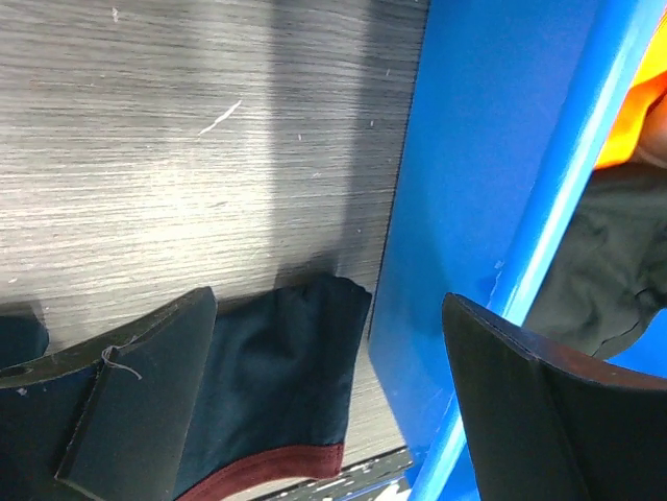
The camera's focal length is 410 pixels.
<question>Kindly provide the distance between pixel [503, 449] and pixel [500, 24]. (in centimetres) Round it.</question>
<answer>14</answer>
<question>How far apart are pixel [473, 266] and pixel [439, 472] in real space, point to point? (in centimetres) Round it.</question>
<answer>12</answer>
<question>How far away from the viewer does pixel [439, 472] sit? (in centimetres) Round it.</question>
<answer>21</answer>
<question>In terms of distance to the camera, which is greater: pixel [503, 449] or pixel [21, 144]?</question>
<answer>pixel [21, 144]</answer>
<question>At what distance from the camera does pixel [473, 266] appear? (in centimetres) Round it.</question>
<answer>17</answer>
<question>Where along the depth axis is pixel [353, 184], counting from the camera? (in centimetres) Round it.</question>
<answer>25</answer>
